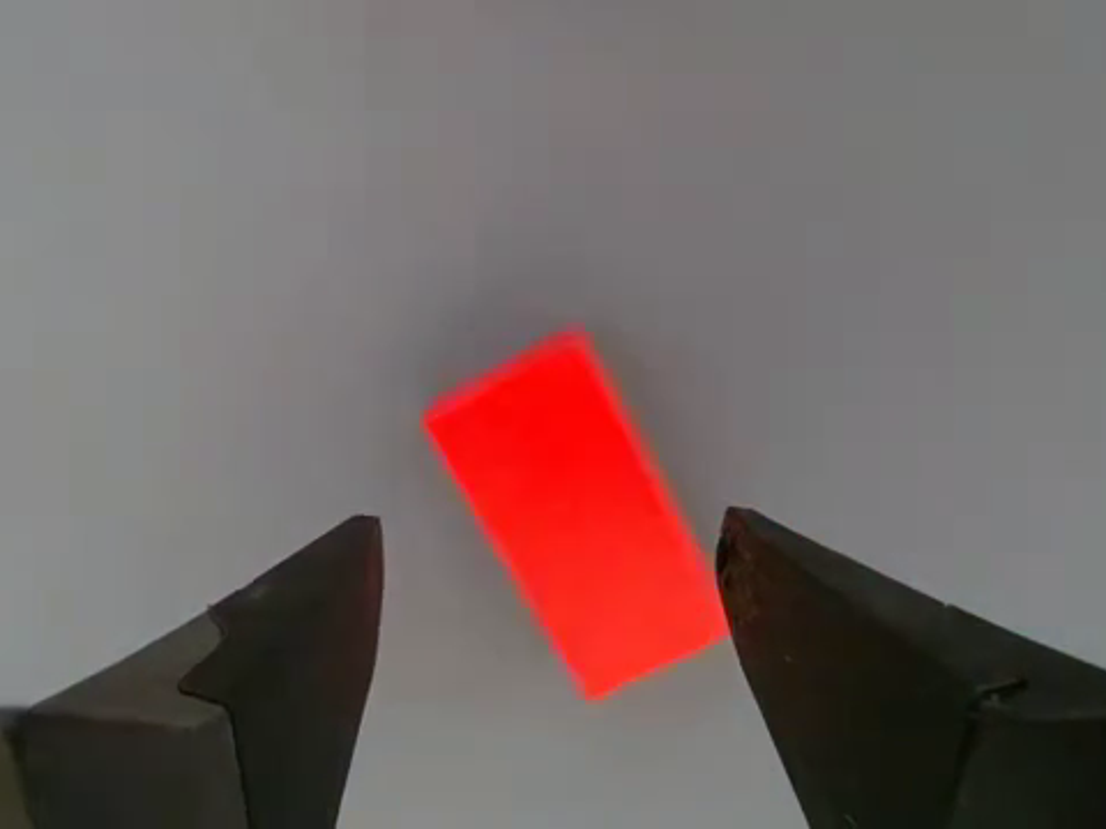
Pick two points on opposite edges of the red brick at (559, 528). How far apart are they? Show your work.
True size: about 3.1 cm
Endpoints: (501, 560), (660, 475)
Size in the image = sqrt((660 - 501)^2 + (560 - 475)^2) = 180 px
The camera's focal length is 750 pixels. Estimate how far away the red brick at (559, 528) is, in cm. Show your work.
Distance from the camera = focal length * true size / size in the image = 750 * 3.1 / 180 = 12.9 cm
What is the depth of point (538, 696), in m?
0.159
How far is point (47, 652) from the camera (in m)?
0.158
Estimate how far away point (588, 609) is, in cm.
13.5
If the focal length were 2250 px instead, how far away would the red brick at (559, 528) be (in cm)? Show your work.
Distance from the camera = focal length * true size / size in the image = 2250 * 3.1 / 180 = 38.8 cm
